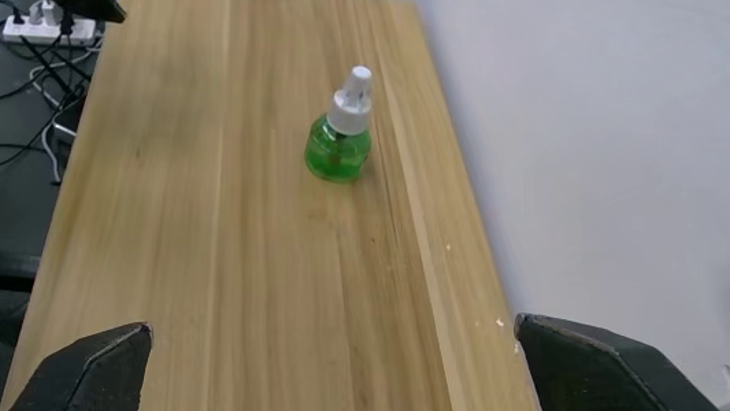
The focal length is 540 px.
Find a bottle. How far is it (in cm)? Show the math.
Pixel: (338, 144)
Endpoints: (330, 180), (357, 66)
Size in the image = sqrt((357 - 330)^2 + (180 - 66)^2) = 117 px
Actual size: about 8.3 cm
Depth = focal length * actual size / size in the image = 540 * 8.3 / 117 = 38.3 cm
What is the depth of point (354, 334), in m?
0.330
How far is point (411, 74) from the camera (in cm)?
49.3
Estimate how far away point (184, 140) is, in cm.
38.9
